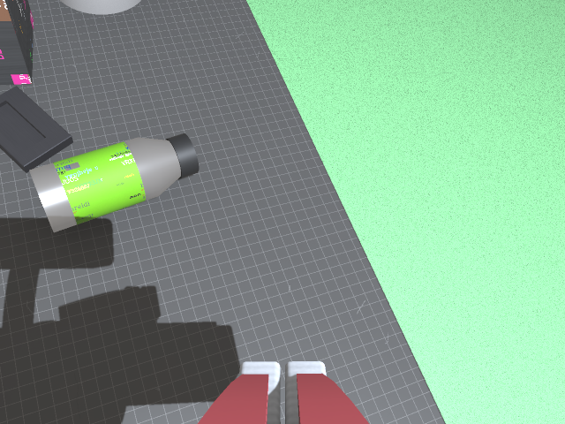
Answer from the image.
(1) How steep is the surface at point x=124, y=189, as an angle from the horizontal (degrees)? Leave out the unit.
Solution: 58
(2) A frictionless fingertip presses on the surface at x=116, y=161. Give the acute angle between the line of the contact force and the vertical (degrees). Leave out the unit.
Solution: 5
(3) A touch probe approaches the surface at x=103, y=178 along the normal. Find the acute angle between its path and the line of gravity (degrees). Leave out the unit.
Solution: 29
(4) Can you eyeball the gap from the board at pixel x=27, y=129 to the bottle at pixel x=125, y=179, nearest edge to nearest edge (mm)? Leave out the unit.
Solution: 21
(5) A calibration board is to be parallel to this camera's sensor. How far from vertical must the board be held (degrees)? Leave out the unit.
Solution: 59
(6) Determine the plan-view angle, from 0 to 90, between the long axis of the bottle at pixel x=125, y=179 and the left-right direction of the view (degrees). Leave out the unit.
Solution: 29
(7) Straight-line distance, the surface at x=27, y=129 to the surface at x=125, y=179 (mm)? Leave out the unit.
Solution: 103
